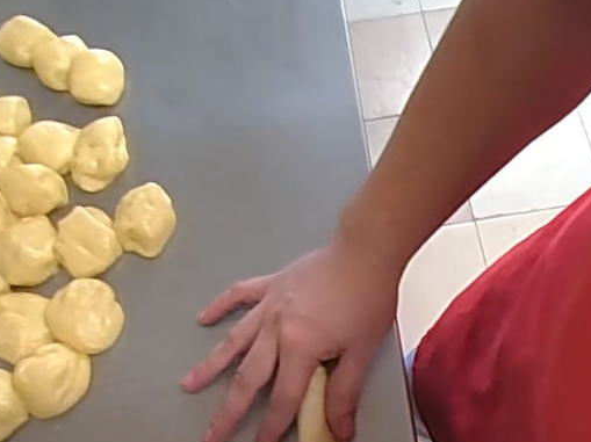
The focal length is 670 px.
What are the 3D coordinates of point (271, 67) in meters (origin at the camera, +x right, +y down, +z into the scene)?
(-0.023, -0.145, 0.637)

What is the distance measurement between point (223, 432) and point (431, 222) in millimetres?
208

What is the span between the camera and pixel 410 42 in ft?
5.728

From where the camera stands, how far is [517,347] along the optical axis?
17.39 inches

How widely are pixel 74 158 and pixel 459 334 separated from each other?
14.39 inches

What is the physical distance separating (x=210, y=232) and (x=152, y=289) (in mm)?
65

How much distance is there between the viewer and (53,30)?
0.668 metres

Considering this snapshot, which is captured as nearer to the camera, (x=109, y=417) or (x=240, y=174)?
(x=109, y=417)

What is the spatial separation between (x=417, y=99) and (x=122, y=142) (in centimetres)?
28.9

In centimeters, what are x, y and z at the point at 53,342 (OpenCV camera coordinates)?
(-18.2, 9.2, 51.8)

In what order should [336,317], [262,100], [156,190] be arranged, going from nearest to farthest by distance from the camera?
[336,317]
[156,190]
[262,100]

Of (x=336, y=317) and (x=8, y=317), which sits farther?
(x=8, y=317)

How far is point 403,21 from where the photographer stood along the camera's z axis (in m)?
1.740

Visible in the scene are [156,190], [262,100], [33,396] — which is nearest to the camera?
[33,396]

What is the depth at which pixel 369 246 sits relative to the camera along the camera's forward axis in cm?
43.7

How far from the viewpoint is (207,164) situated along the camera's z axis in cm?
58.7

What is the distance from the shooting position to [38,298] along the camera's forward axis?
0.535 metres

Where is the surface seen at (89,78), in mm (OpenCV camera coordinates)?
(-183, -128, 616)

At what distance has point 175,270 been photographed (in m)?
0.551

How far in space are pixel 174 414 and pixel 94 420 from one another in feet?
0.203

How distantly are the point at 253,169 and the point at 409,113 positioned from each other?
0.664 ft

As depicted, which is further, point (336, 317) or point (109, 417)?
point (109, 417)

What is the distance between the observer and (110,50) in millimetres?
641
